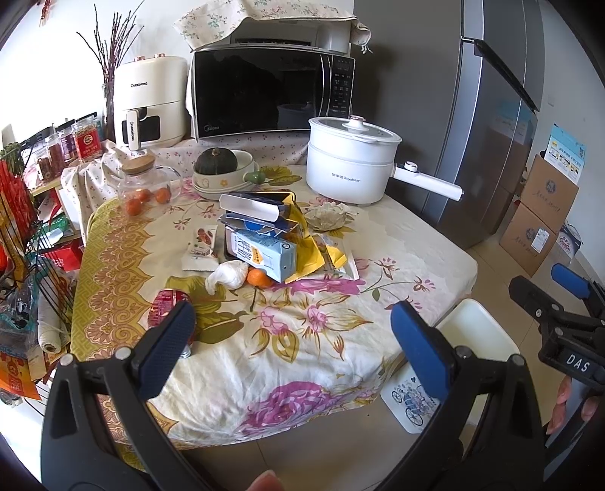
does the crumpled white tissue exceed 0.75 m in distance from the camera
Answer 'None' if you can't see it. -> No.
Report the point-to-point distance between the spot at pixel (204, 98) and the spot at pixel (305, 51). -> 0.290 m.
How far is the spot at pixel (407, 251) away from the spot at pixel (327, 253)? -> 0.205 m.
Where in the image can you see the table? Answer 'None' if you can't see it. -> (416, 242)
